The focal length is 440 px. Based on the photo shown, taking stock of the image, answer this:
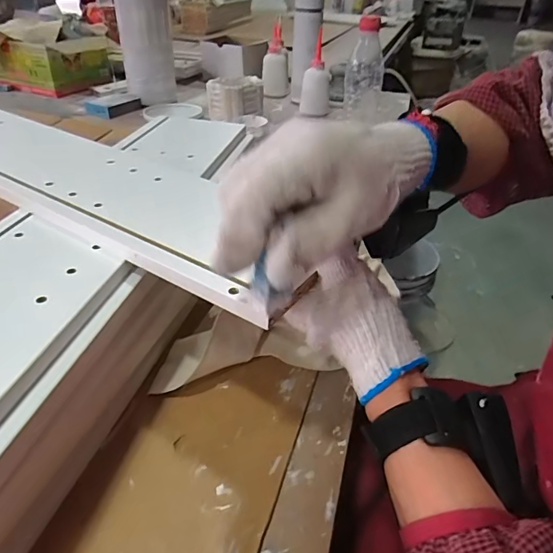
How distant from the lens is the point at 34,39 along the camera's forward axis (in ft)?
3.103

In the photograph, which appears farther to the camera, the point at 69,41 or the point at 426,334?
the point at 426,334

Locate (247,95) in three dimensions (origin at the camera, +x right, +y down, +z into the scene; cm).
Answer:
(-5.6, -35.4, 86.7)

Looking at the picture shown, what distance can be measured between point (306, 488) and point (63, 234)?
254mm

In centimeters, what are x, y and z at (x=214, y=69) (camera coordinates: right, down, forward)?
(-16.0, -53.7, 114.9)

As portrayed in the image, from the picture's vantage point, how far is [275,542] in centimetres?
27.1

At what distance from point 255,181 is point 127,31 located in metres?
0.903

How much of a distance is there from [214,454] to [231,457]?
1.2 centimetres

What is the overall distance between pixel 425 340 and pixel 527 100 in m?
1.304

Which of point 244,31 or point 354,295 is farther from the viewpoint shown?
point 244,31

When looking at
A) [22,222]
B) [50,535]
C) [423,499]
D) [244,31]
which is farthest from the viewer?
[244,31]

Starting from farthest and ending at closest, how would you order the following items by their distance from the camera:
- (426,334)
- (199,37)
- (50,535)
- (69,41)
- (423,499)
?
1. (199,37)
2. (426,334)
3. (69,41)
4. (50,535)
5. (423,499)

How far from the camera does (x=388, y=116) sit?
110.5 centimetres

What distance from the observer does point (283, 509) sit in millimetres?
286

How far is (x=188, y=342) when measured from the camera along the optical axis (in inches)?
15.38

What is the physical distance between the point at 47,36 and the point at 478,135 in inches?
41.94

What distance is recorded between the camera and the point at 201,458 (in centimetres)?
30.9

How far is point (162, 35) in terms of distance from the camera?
99.2 centimetres

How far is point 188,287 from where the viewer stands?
0.283 meters

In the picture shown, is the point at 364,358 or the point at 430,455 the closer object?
the point at 430,455

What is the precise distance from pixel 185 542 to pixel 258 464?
0.066 metres

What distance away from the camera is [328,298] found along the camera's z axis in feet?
0.908

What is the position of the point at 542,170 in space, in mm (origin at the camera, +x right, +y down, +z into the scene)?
(199, -79, 331)
